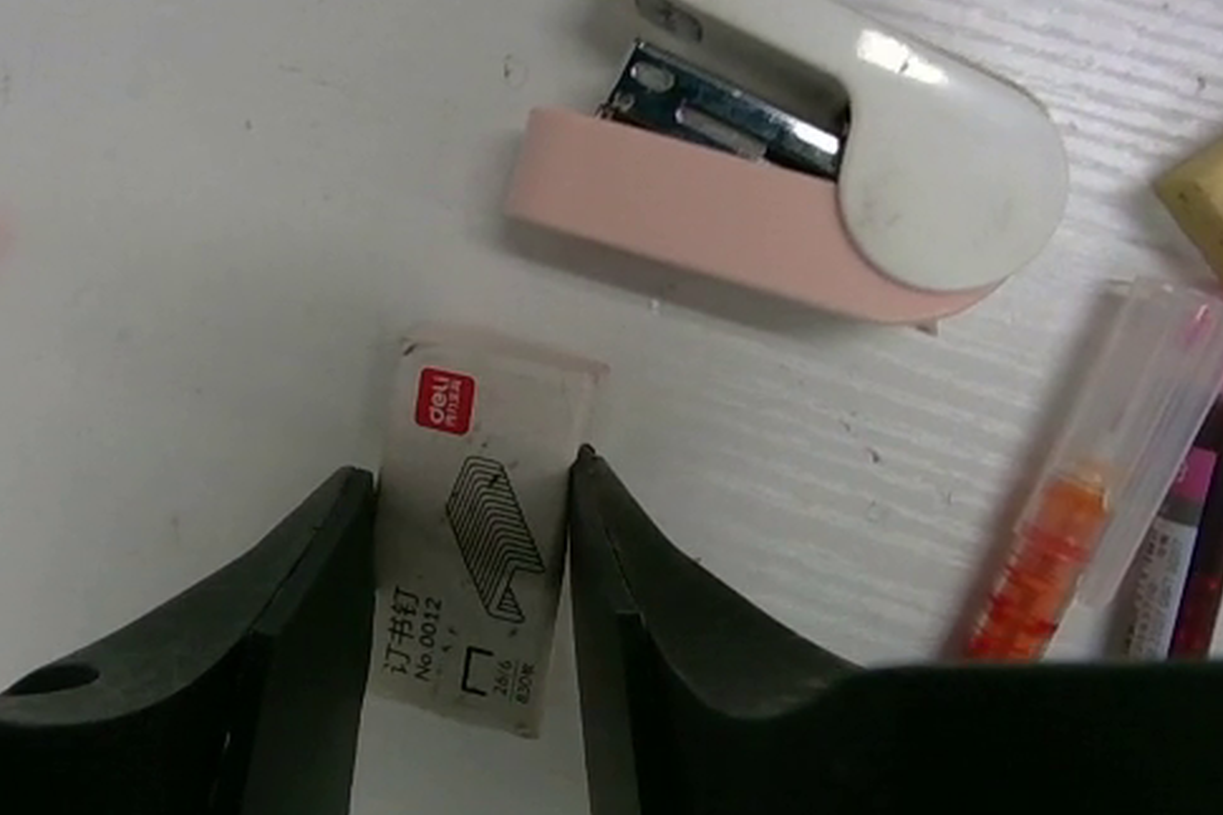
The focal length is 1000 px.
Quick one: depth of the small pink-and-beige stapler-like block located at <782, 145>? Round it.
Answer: The camera is 0.13 metres from the small pink-and-beige stapler-like block located at <782, 145>.
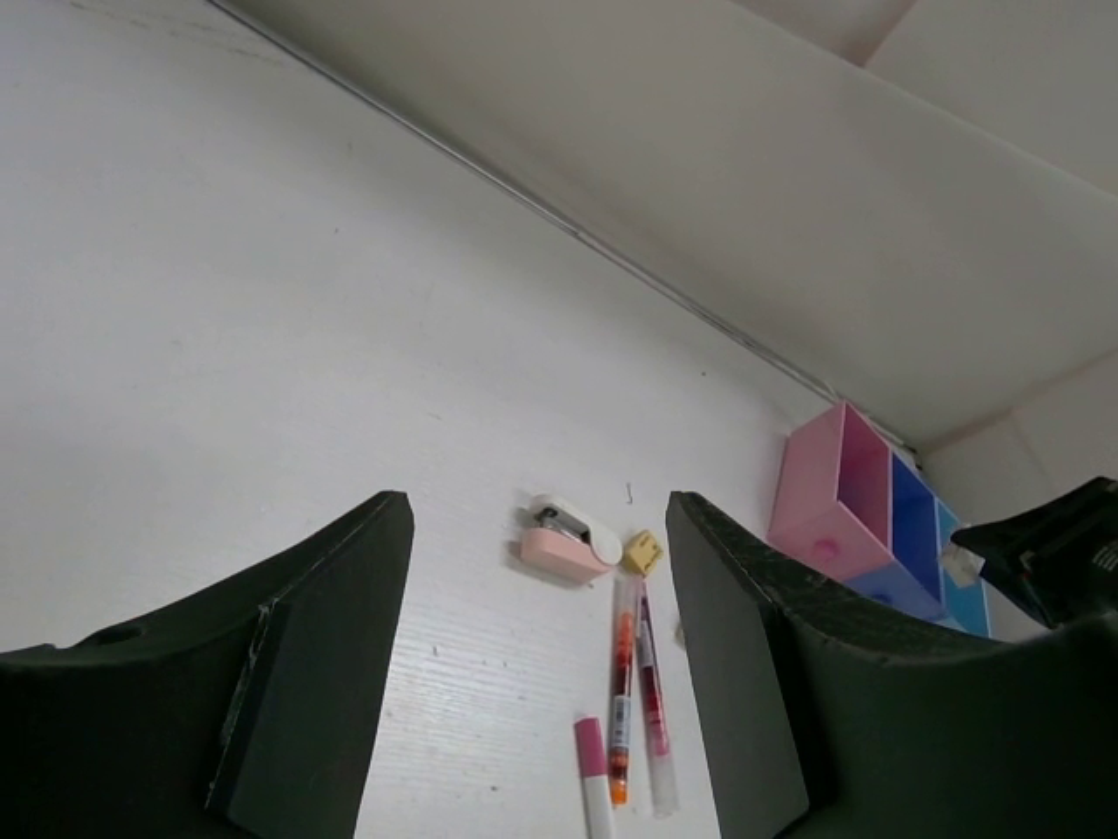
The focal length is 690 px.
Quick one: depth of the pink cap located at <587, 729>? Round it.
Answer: The camera is 0.38 metres from the pink cap located at <587, 729>.
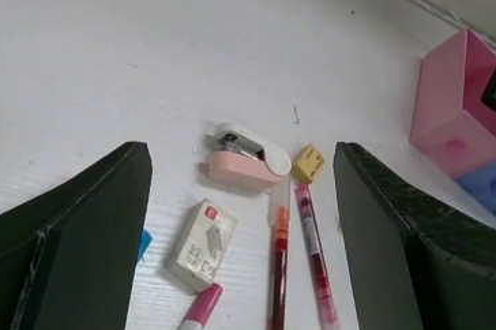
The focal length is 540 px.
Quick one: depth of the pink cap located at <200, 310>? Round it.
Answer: The camera is 0.34 metres from the pink cap located at <200, 310>.
